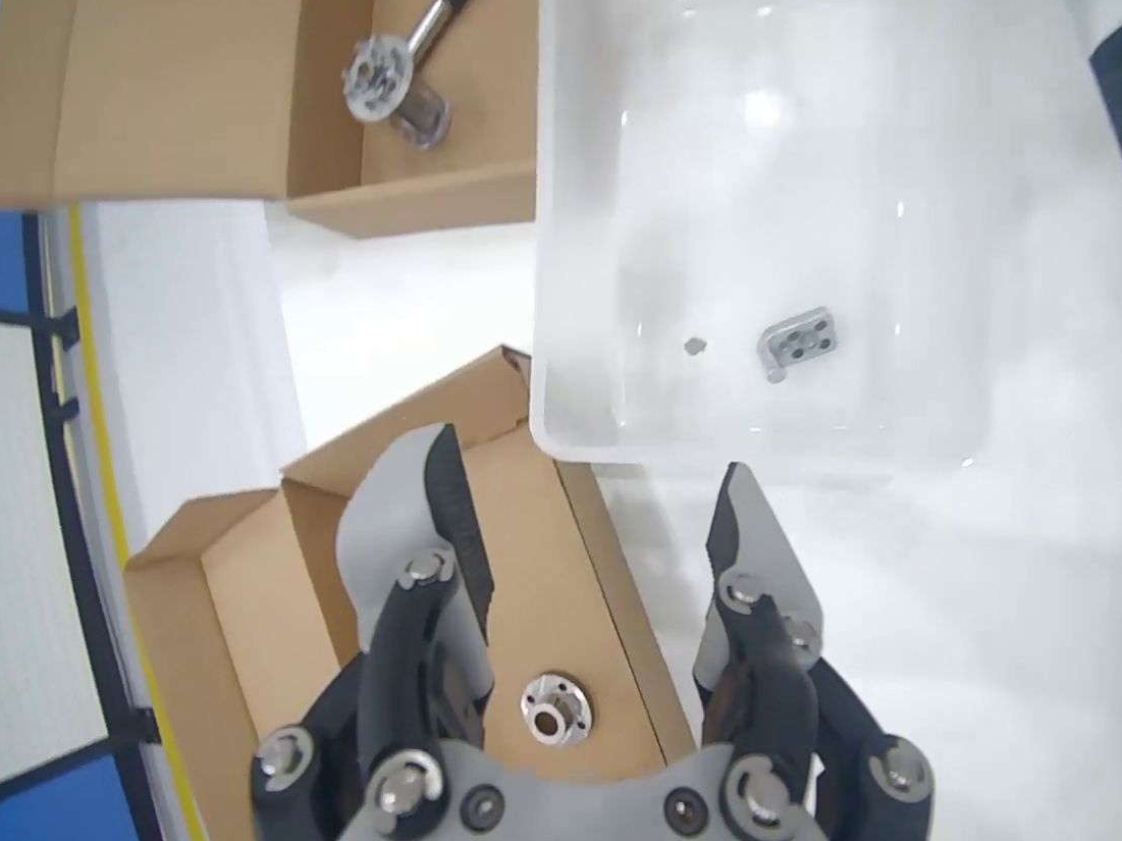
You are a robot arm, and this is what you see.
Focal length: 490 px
### Image question: is the round metal fitting up or down from the tiny chip?
down

### Tell me the move, in the camera's own directions (left/right, up/down, forward/back), that brings the small grey bracket located at (798,343) to where the round metal fitting located at (553,712) is. (in cm) Use signs: + is left and down and forward.
(+14.2, +24.0, +5.3)

### width of the round metal fitting more than 10 centimetres? (Y/N)
N.

